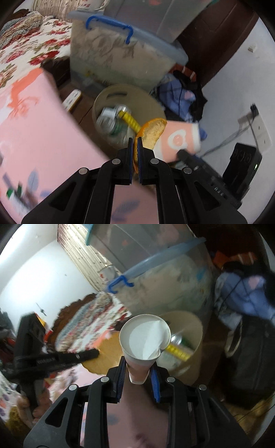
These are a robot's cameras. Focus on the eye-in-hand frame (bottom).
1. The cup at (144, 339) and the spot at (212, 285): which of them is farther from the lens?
The spot at (212, 285) is further.
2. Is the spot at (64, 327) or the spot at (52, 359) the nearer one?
Looks like the spot at (52, 359).
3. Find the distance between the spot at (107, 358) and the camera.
The spot at (107, 358) sits about 166 millimeters away.
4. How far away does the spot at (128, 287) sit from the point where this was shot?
The camera is 390 millimeters from the spot at (128, 287).
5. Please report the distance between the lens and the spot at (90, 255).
About 1312 millimeters.
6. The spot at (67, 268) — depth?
Approximately 1825 millimeters.
